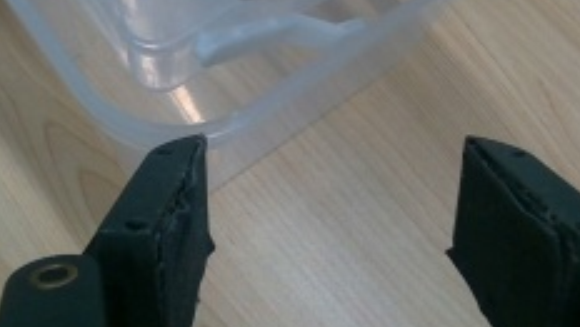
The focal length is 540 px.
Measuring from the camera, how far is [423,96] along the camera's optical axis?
0.289m

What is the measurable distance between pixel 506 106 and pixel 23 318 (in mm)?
283

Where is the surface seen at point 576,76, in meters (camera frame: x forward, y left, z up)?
(0.312, -0.165, 0.051)

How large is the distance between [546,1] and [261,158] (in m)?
0.203

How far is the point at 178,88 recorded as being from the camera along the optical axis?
0.264 m

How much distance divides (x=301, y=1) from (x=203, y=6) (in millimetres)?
53

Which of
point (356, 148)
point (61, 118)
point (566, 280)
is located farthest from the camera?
point (356, 148)

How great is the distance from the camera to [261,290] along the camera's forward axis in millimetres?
244

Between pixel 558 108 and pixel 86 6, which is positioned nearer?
pixel 86 6

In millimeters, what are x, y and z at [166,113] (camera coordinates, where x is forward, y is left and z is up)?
(259, 59, 24)

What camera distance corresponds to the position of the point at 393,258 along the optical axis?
0.260m

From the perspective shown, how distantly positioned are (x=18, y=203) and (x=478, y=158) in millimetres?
208

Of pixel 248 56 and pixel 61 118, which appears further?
pixel 248 56

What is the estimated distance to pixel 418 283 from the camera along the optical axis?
10.17 inches

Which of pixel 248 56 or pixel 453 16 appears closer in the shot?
pixel 248 56

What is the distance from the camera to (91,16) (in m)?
0.266

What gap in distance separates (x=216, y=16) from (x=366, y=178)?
112 mm

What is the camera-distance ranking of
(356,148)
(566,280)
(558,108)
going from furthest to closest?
(558,108), (356,148), (566,280)

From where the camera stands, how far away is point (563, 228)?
7.3 cm

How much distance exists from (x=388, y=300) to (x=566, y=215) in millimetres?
188

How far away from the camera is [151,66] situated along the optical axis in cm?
26.3

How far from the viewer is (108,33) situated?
0.265 metres

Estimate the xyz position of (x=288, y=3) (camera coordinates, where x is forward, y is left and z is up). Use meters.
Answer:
(0.288, 0.001, 0.086)
